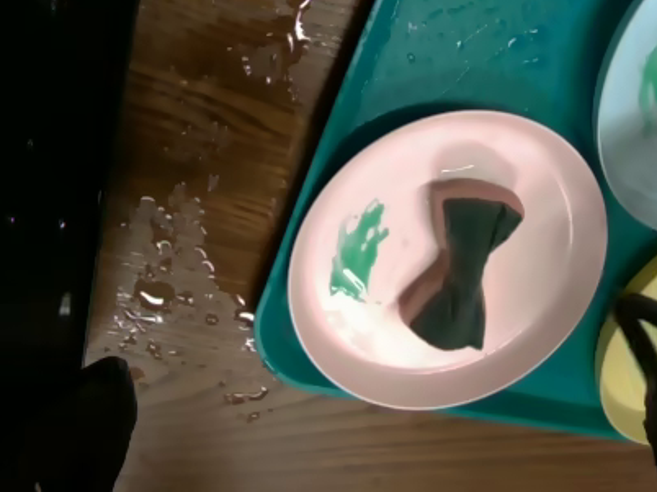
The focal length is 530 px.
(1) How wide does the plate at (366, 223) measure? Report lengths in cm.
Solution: The estimated width of the plate at (366, 223) is 18.4 centimeters.
